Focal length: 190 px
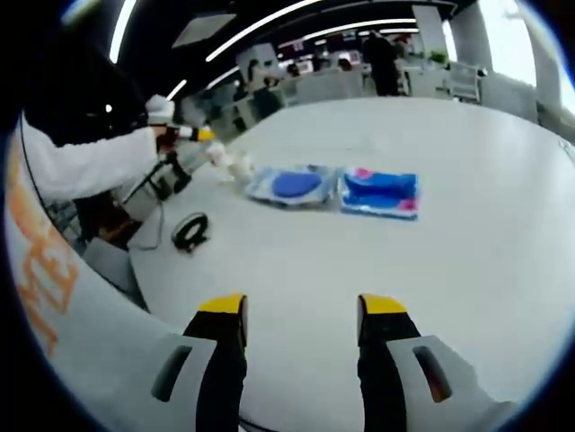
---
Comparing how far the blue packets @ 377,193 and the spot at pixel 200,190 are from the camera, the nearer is the blue packets @ 377,193.
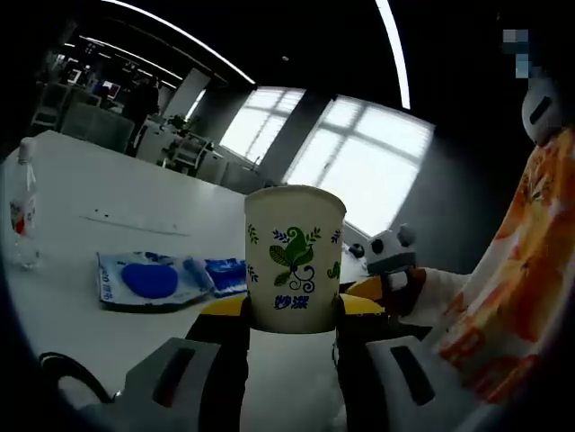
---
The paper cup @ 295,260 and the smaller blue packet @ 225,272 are 33.4 centimeters apart.
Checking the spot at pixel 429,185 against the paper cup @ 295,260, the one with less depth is the paper cup @ 295,260.
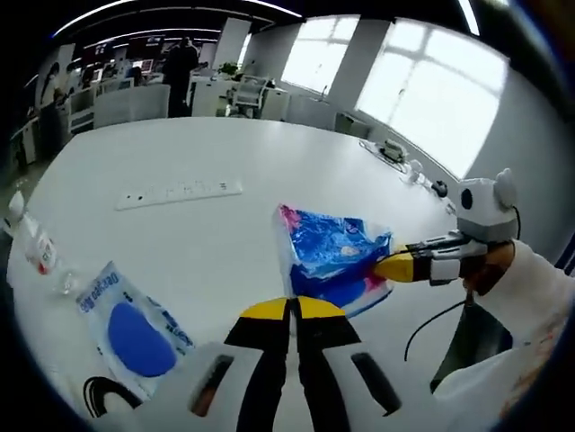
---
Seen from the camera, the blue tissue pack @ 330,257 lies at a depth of 16.6 centimeters.
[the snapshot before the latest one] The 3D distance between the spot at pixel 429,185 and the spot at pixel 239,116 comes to 419.6 centimeters.
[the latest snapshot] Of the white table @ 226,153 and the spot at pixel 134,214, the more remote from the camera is the white table @ 226,153.
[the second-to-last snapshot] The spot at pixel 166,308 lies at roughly 22.0 centimeters from the camera.
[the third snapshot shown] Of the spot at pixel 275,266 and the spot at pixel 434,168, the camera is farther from the spot at pixel 434,168.
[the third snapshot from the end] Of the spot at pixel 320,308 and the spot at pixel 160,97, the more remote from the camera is the spot at pixel 160,97.
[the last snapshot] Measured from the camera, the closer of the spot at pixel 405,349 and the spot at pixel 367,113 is the spot at pixel 405,349.
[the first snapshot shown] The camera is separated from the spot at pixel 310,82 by 101.2 centimeters.
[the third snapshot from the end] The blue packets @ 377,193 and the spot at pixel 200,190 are 53.1 centimeters apart.
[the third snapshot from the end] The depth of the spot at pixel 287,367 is 15.9 centimeters.
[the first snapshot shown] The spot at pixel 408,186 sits 26.2 centimeters from the camera.
